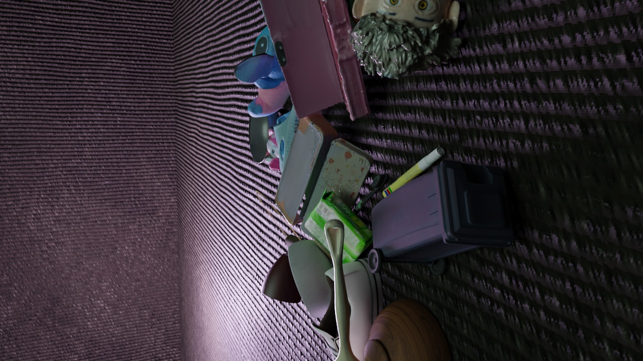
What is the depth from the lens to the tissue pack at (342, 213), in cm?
74.7
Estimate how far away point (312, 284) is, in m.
0.77
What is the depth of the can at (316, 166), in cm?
84.8
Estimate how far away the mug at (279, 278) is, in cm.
98.3
